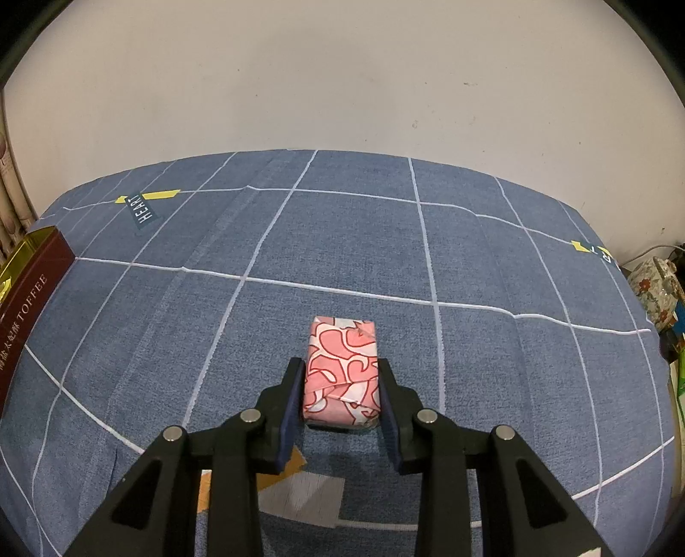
depth to the point at column 222, row 109:
11.4 inches
the point at column 470, row 262 distance to camera:
7.3 inches
nearer the camera, the point at column 161, row 265 or the point at column 546, row 229:
The point at column 161, row 265
the point at column 487, row 93 z distance from camera:
8.6 inches
the point at column 406, row 139 distance from lens:
11.7 inches
the point at column 210, row 149 depth value:
13.4 inches
